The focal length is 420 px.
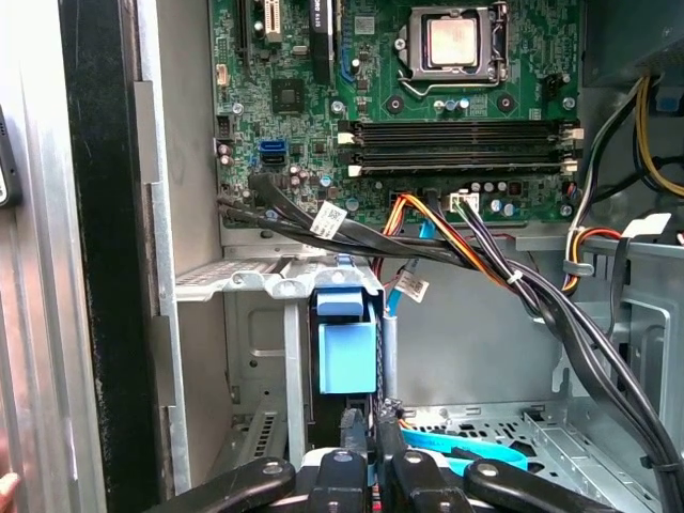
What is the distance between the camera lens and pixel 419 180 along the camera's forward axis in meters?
0.287

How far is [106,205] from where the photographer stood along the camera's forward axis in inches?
5.18

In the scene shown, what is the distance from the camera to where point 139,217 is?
0.135m

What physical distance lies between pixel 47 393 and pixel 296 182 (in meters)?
0.249

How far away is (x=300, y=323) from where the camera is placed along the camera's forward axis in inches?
6.23

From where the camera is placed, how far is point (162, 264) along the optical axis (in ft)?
0.462

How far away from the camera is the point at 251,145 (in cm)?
28.3

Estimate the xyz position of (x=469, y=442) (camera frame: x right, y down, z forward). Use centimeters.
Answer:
(6.2, 8.9, 20.5)

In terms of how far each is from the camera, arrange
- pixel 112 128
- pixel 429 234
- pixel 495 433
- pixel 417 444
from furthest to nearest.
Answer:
pixel 495 433, pixel 429 234, pixel 417 444, pixel 112 128

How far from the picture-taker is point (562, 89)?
285 millimetres

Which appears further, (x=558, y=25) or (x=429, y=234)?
(x=558, y=25)

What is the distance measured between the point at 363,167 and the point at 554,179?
0.137m

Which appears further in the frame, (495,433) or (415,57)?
(495,433)

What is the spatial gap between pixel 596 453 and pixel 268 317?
240 mm

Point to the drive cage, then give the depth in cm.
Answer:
(261, 279), 15.1 cm

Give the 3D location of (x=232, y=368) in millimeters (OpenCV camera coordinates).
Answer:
(-81, 79, 312)

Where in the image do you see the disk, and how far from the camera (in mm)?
(346,359), 157 mm

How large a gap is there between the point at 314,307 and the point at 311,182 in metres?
0.147

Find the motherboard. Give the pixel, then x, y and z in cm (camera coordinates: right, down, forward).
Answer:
(428,106), at (5.8, -10.4, 28.4)

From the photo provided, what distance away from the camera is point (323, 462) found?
108mm
